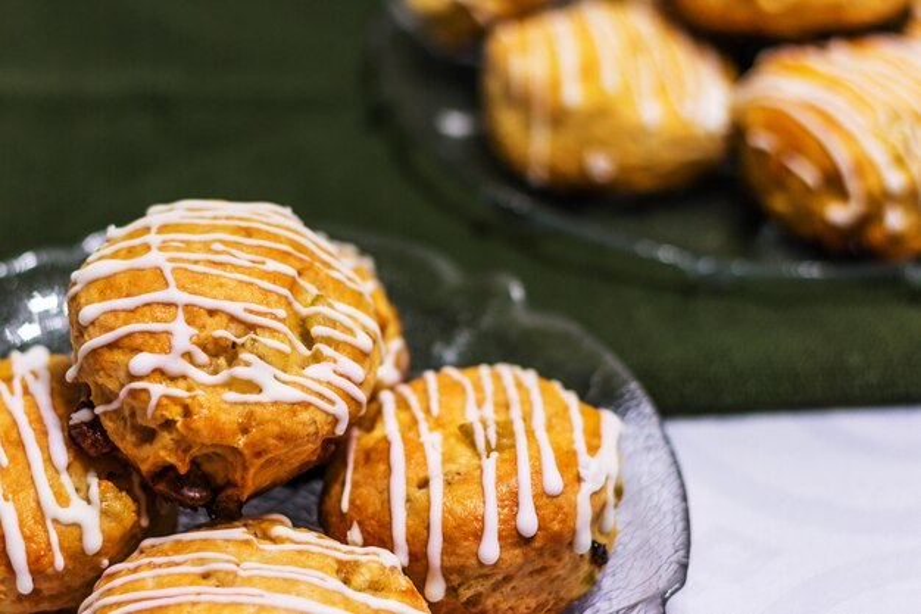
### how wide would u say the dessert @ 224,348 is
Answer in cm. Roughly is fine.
7 centimetres.

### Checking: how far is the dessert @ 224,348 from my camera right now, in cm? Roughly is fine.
35 centimetres.

